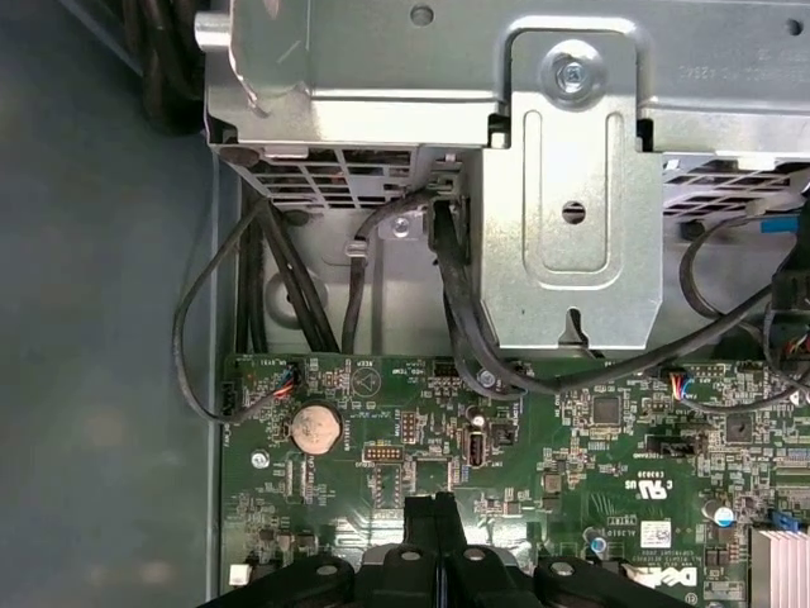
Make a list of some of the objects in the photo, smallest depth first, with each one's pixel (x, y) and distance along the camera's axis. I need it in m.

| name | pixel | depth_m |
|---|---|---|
| black cable | [165, 38] | 0.119 |
| silver metal chassis | [565, 113] | 0.131 |
| silver metal bracket | [566, 217] | 0.132 |
| black cable | [457, 288] | 0.142 |
| black cable | [168, 112] | 0.147 |
| black cable | [458, 345] | 0.155 |
| black cable | [419, 199] | 0.181 |
| black cable | [694, 298] | 0.201 |
| green circuit board | [676, 494] | 0.213 |
| black cable | [271, 219] | 0.213 |
| black cable | [305, 318] | 0.221 |
| silver metal bracket | [358, 248] | 0.223 |
| black cable | [242, 312] | 0.224 |
| black cable | [255, 295] | 0.225 |

